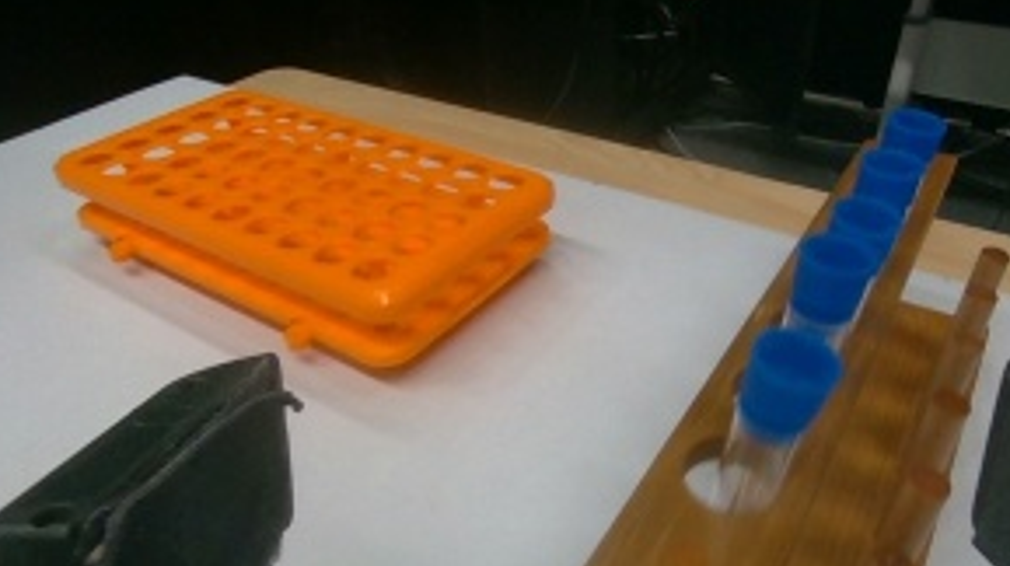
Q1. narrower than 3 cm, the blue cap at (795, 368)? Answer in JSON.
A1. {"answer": true}

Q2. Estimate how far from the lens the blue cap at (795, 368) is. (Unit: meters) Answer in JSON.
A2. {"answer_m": 0.141}

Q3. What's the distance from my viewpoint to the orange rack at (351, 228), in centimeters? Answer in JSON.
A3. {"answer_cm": 33.1}

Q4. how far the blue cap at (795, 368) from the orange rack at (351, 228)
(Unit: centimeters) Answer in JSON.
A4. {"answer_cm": 23.9}

